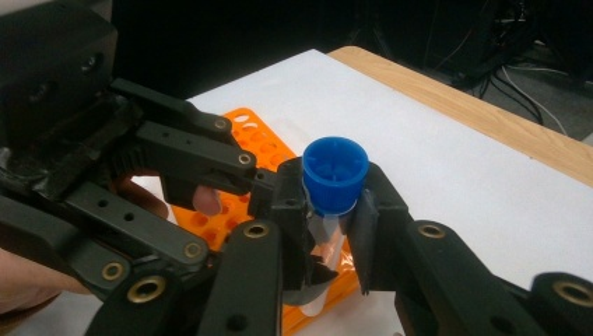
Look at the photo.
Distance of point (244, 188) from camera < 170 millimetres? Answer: Yes.
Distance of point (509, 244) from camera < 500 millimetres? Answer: Yes.
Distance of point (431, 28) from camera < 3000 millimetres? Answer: Yes.
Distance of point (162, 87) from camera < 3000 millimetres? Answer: Yes.
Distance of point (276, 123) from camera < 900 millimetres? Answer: Yes.
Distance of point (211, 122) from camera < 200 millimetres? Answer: Yes.
